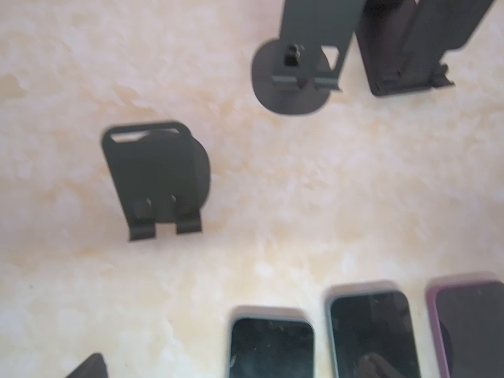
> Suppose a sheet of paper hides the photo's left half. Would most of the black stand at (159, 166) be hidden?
Yes
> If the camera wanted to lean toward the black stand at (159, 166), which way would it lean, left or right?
Left
